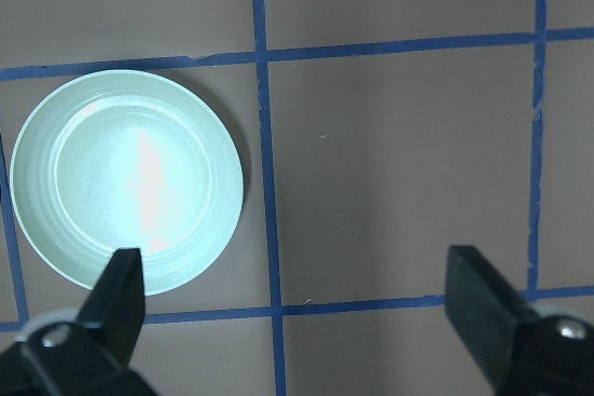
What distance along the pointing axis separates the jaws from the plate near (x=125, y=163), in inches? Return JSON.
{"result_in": 11.0}
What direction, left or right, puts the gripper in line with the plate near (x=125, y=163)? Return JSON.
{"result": "left"}
